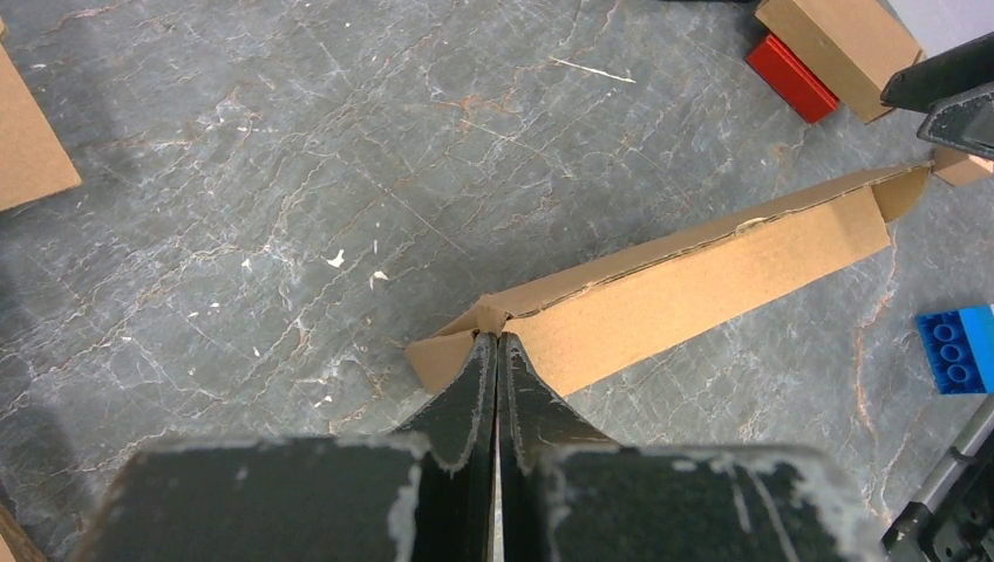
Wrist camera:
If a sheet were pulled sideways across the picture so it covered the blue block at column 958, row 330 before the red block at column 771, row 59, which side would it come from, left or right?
Right

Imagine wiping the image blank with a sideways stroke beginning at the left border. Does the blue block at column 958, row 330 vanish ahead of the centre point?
No

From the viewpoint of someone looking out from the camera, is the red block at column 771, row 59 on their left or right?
Right

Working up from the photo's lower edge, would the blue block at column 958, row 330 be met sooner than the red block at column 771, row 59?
Yes

